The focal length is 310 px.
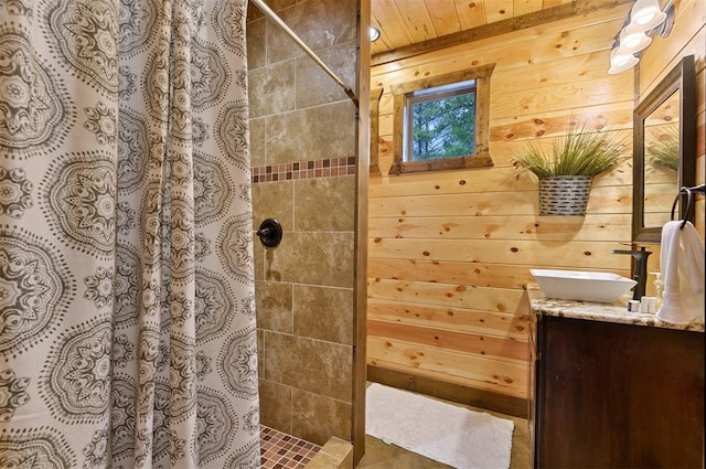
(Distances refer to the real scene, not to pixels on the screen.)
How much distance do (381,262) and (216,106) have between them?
1.88 m

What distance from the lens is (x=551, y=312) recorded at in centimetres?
122

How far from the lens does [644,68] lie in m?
1.68

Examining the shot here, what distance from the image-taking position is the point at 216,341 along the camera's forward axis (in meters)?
0.79

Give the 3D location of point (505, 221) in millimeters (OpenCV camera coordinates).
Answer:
(1025, -89, 2084)

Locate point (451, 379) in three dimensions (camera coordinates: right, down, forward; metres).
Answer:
(0.71, 1.04, 2.23)

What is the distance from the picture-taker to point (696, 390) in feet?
2.37

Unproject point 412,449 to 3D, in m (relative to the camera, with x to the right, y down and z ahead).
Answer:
(0.33, 1.20, 1.73)

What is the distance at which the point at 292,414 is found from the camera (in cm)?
162

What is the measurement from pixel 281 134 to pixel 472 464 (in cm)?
202

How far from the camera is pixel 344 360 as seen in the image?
59.1 inches

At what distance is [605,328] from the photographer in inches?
45.6

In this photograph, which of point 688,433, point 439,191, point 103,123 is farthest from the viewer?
point 439,191

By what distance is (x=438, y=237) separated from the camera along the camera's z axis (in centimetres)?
229

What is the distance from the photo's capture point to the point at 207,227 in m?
0.78

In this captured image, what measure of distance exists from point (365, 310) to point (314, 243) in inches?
16.8

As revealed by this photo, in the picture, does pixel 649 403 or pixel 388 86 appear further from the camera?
pixel 388 86

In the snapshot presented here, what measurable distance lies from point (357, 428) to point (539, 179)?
5.86ft

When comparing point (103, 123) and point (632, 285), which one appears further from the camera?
point (632, 285)

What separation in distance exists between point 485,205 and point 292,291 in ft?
4.67

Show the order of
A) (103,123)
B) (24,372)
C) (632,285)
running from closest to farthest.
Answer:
(24,372)
(103,123)
(632,285)

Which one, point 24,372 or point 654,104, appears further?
point 654,104

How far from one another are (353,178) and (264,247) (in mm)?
639
